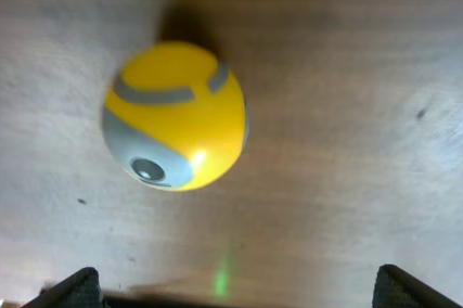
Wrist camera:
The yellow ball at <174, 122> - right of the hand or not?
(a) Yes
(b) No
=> b
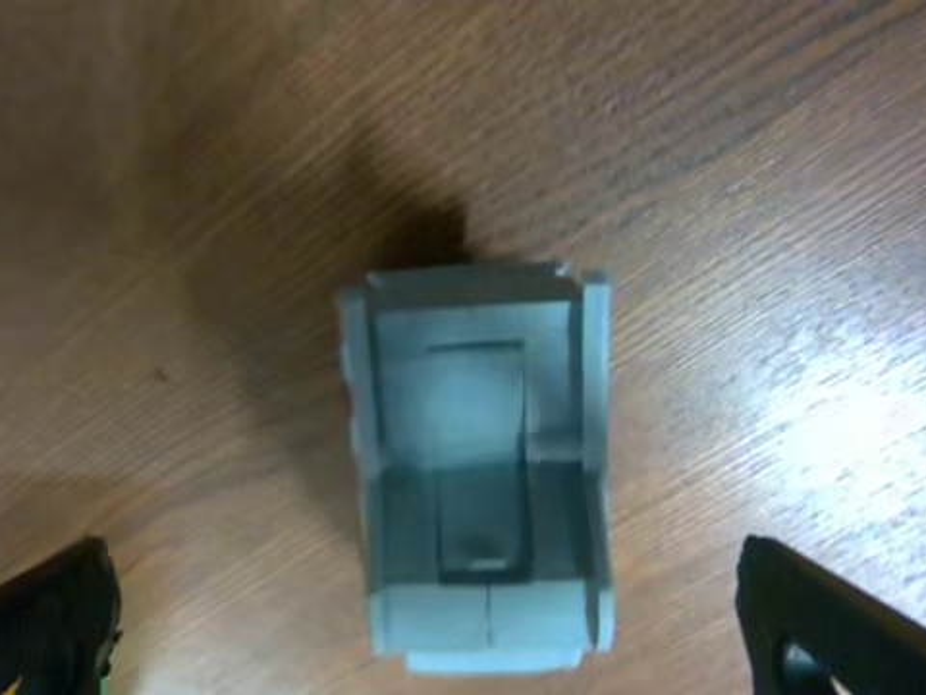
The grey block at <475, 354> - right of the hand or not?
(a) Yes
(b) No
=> a
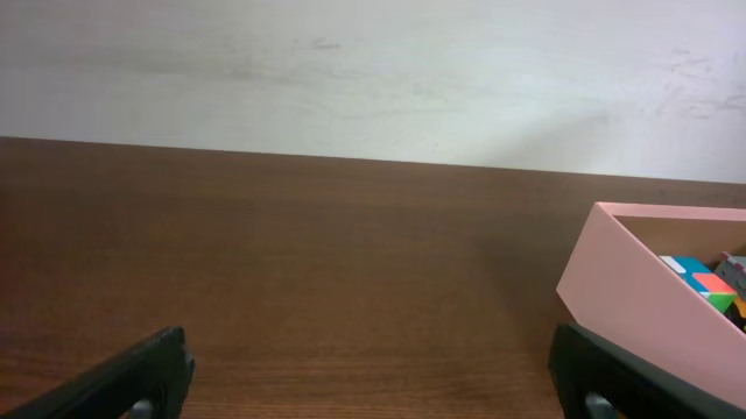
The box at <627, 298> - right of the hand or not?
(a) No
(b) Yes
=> b
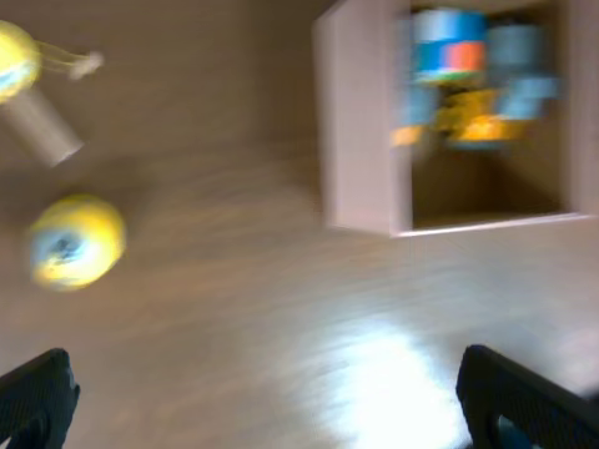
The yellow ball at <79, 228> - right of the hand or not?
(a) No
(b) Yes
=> a
